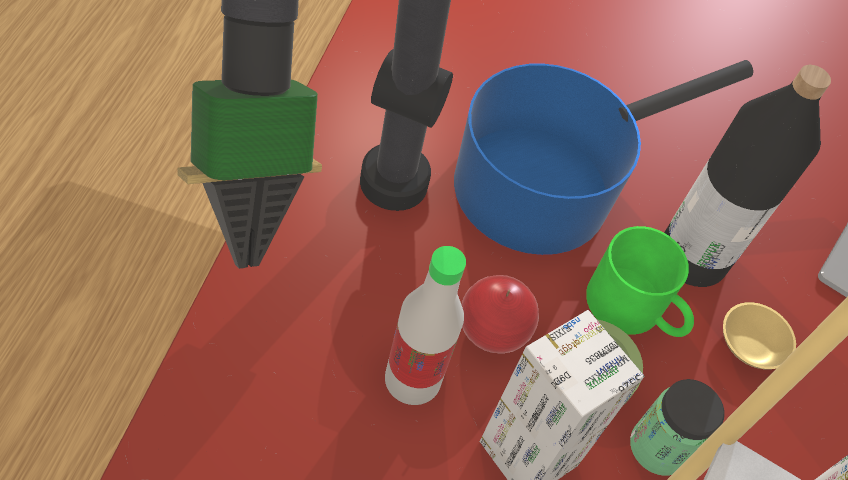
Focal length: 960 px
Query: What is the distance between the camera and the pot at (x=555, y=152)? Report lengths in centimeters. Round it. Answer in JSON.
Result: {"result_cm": 122}
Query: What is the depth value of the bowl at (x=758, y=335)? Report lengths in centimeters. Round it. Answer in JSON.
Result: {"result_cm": 111}
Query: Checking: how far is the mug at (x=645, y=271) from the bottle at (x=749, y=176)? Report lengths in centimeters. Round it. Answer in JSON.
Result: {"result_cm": 19}
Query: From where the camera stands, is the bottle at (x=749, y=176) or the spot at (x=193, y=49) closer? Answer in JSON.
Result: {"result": "bottle at (x=749, y=176)"}
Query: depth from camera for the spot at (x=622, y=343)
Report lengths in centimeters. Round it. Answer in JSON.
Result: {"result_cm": 105}
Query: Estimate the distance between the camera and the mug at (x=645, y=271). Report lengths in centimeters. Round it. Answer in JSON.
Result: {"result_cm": 112}
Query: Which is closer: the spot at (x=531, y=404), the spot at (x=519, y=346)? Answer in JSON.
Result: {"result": "spot at (x=531, y=404)"}
